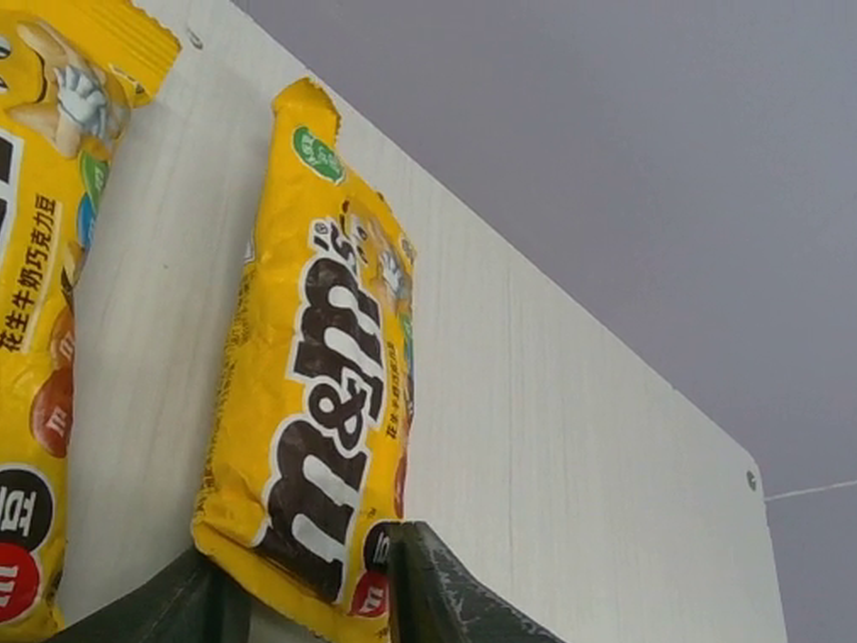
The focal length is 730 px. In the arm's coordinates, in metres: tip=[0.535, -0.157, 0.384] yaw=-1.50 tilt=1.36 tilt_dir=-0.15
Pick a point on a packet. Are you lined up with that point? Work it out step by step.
Packet: pixel (302, 491)
Where the gripper would land if it went straight down: (322, 537)
Offset right in the image ≈ -0.020 m
Offset up in the image ≈ 0.001 m
Image right, in the arm's axes = (cos(yaw), sin(yaw)) = (cos(-1.50), sin(-1.50)) = (0.071, -0.997)
Image up, in the arm's axes = (-sin(yaw), cos(yaw)) = (0.997, 0.071)
Move = offset right × image right + offset up × image up = -0.020 × (0.071, -0.997) + 0.001 × (0.997, 0.071) = (0.000, 0.020) m
Goal = tip + move = (0.535, -0.157) + (0.000, 0.020) = (0.535, -0.137) m
Distance to move = √(0.000² + 0.020²) = 0.02000 m
Lined up (within 0.02 m)? 0.02000 ≥ 0.02, so no
